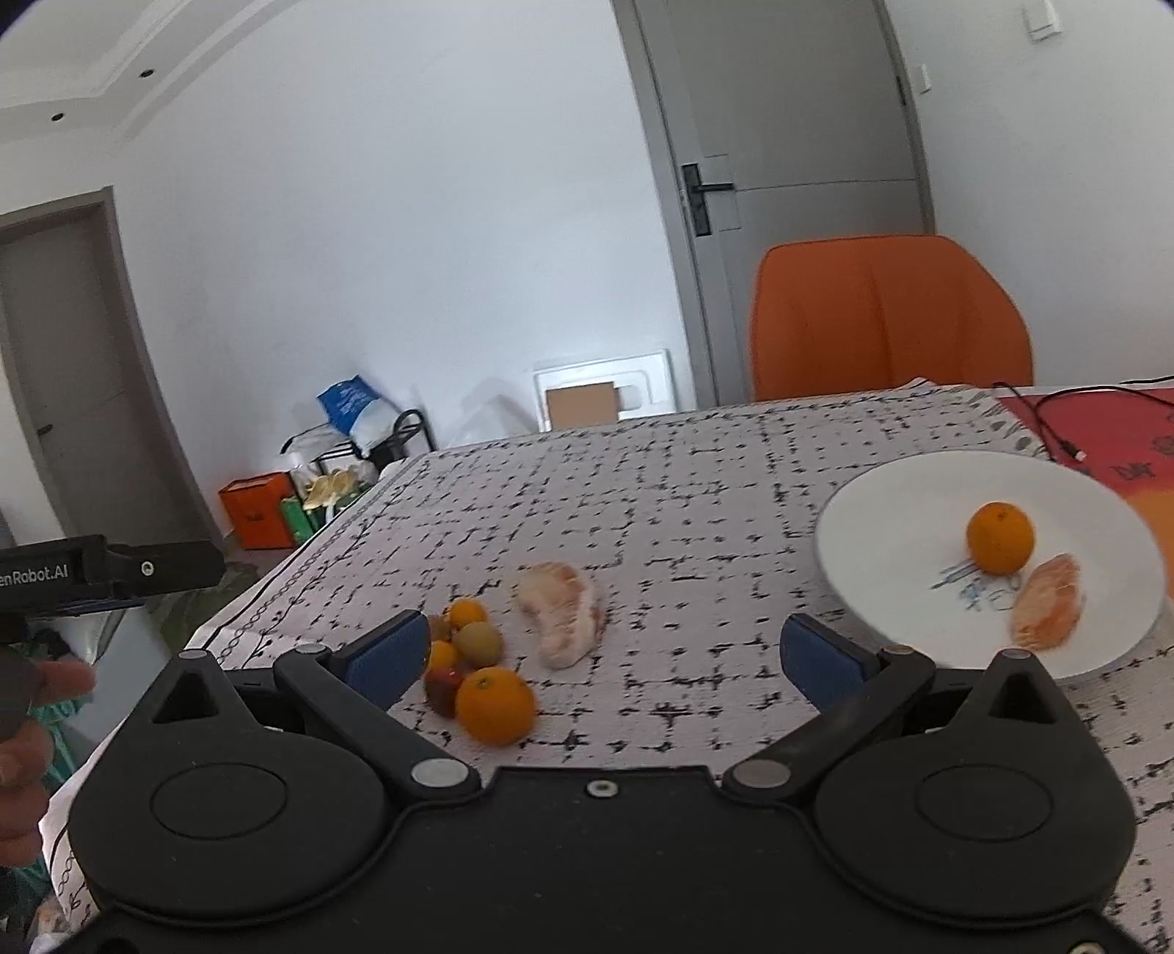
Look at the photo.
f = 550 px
**Question:** Can I get the width of the pale pomelo segment? No need to be exact. Reply in plain English.
**Answer:** To fit around the pale pomelo segment, the fingers should spread 44 mm.

**Question:** Can you see whether the white plate or the larger orange is farther from the camera? Reply in plain English.
**Answer:** Of the white plate and the larger orange, the one with the larger depth is the white plate.

**Question:** Figure out whether the orange chair or the pale pomelo segment is nearer the camera. Reply in plain English.
**Answer:** Between the pale pomelo segment and the orange chair, the one more in the foreground is the pale pomelo segment.

